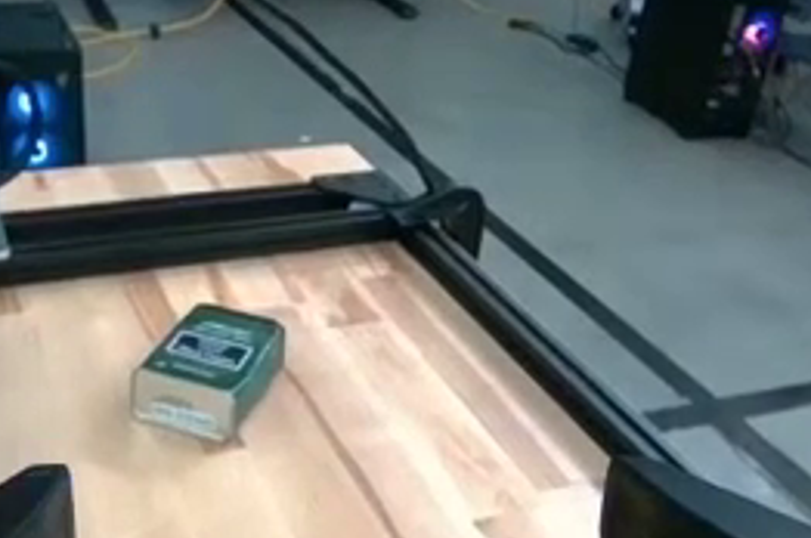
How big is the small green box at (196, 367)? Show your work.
Actual size ≈ 6.7 cm
Endpoints: (150, 353), (268, 389)
Apparent size = sqrt((268 - 150)^2 + (389 - 353)^2) = 123 px
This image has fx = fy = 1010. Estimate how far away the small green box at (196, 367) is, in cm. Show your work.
Distance = focal length * actual size / apparent size = 1010 * 6.7 / 123 = 55.0 cm
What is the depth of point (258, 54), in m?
4.031
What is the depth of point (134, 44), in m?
4.020
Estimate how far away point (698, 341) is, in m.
2.327
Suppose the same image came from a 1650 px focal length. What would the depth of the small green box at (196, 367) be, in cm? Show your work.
Distance = focal length * actual size / apparent size = 1650 * 6.7 / 123 = 89.9 cm
